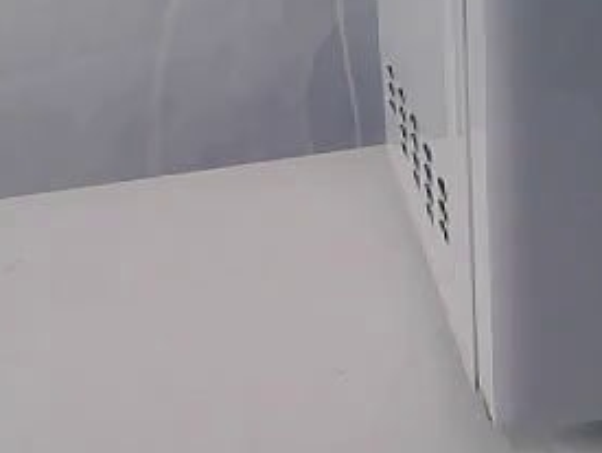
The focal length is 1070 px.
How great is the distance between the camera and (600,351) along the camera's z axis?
354 mm

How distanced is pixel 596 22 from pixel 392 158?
0.812ft

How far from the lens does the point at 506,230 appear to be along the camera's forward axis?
0.324 m

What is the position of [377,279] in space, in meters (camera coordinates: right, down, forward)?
(0.035, 0.024, 0.493)

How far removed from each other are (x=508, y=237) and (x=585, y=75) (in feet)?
0.185

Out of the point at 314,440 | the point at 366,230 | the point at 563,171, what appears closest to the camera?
the point at 563,171

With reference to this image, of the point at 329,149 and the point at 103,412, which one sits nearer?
the point at 103,412

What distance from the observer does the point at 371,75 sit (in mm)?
646

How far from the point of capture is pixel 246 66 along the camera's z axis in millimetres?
641

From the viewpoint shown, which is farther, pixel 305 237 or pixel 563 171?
pixel 305 237

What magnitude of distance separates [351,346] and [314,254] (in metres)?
0.074

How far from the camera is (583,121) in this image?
29.9 cm

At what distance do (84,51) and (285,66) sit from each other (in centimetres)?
11.9

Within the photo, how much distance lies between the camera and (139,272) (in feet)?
1.713

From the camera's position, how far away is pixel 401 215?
1.763ft

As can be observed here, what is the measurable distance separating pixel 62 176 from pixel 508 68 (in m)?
0.439

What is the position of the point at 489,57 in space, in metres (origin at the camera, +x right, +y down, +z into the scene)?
(0.049, -0.044, 0.289)

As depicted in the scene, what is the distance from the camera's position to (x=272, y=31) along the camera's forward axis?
0.631m

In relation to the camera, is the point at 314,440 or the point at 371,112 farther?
the point at 371,112

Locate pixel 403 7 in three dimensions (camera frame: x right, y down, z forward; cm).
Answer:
(3.8, -8.2, 41.3)

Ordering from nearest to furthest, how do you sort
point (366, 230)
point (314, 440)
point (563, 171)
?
point (563, 171) → point (314, 440) → point (366, 230)

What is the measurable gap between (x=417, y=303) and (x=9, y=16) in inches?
11.87

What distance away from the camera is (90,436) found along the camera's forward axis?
1.397 feet
